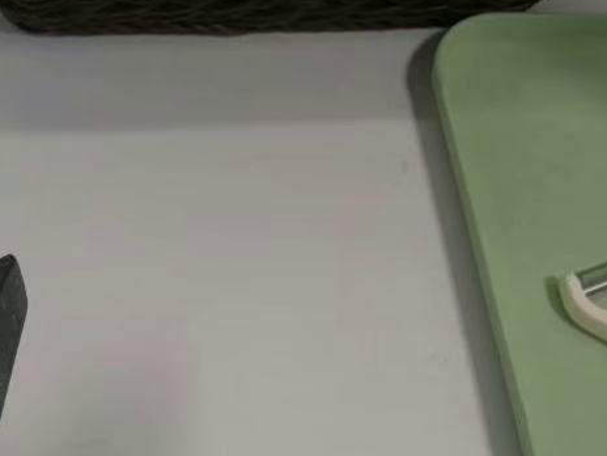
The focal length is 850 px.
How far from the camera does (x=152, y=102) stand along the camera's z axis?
1.117ft

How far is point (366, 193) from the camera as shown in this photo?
0.331 m

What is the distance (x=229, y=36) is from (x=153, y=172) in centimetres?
7.7

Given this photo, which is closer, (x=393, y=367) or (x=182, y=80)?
(x=393, y=367)

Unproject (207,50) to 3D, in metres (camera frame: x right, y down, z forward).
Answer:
(-0.040, -0.073, 0.360)

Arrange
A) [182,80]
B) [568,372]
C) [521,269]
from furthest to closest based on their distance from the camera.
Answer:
[182,80] > [521,269] > [568,372]

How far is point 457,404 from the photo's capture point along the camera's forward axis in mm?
288

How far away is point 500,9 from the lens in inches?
14.89

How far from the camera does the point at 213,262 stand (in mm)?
305

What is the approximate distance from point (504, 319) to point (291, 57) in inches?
5.71

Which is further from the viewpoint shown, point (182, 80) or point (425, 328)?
point (182, 80)

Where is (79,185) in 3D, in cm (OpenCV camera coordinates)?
(-8.4, -1.5, 31.5)

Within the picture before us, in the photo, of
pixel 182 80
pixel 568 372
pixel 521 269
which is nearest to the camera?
pixel 568 372

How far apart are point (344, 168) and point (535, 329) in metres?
0.095

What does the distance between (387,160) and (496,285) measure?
0.067 m

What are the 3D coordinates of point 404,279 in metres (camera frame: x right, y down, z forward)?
(0.037, 0.019, 0.312)

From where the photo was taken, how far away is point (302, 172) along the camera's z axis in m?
0.332

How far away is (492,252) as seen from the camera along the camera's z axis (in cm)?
32.1

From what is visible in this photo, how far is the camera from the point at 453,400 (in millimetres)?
289

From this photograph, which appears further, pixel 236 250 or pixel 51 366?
pixel 236 250

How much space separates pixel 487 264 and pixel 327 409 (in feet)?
0.259

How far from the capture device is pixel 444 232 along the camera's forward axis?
32.6 cm

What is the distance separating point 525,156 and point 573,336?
0.080 m
